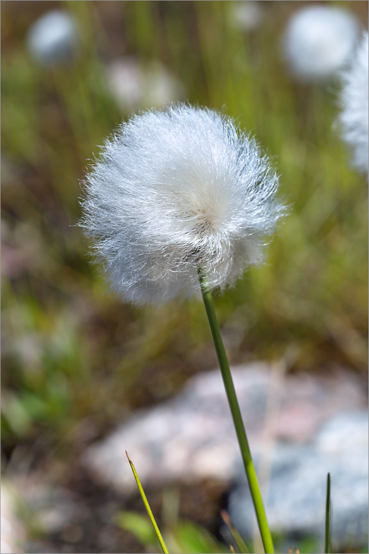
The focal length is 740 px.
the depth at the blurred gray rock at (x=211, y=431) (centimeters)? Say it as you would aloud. Twenty-one centimetres.
